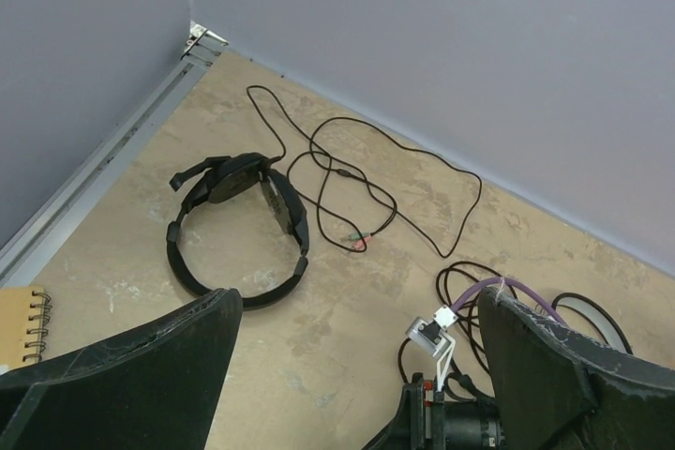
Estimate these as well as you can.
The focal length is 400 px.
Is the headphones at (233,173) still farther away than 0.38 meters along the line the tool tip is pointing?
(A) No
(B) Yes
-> A
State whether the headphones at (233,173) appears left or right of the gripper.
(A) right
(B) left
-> B
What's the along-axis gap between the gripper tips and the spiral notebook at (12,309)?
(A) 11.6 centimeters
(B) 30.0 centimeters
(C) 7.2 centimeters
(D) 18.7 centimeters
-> A
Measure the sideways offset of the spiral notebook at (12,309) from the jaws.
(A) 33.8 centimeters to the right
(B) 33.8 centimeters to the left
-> B
